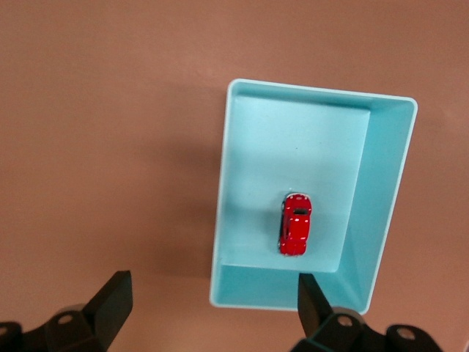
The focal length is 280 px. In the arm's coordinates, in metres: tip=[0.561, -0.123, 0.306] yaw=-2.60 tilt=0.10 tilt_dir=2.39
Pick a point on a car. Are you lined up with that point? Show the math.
Car: at (297, 208)
Going straight down, the gripper lands at: (222, 185)
Gap right in the picture ≈ 0.115 m
Gap up in the picture ≈ -0.049 m
Picture right, in the arm's axes = (cos(yaw), sin(yaw)) = (cos(-2.60), sin(-2.60)) = (-0.857, -0.516)
Picture up, in the arm's axes = (-sin(yaw), cos(yaw)) = (0.516, -0.857)
Move = gap right × picture right + gap up × picture up = 0.115 × (-0.857, -0.516) + (-0.049) × (0.516, -0.857) = (-0.124, -0.017) m
New position = tip + move = (0.561, -0.123) + (-0.124, -0.017) = (0.437, -0.140) m
Distance to move = √((-0.124)² + (-0.017)²) = 0.125 m
Lined up (within 0.02 m)? 0.125 ≥ 0.02, so no
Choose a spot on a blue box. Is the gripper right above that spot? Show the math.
Blue box: at (330, 144)
Going straight down, the gripper lands at: (222, 185)
Gap right in the picture ≈ 0.175 m
Gap up in the picture ≈ 0.047 m
Picture right, in the arm's axes = (cos(yaw), sin(yaw)) = (cos(-2.60), sin(-2.60)) = (-0.857, -0.516)
Picture up, in the arm's axes = (-sin(yaw), cos(yaw)) = (0.516, -0.857)
Move = gap right × picture right + gap up × picture up = 0.175 × (-0.857, -0.516) + 0.047 × (0.516, -0.857) = (-0.126, -0.131) m
New position = tip + move = (0.561, -0.123) + (-0.126, -0.131) = (0.435, -0.254) m
Distance to move = √((-0.126)² + (-0.131)²) = 0.182 m
Lined up (within 0.02 m)? 0.182 ≥ 0.02, so no
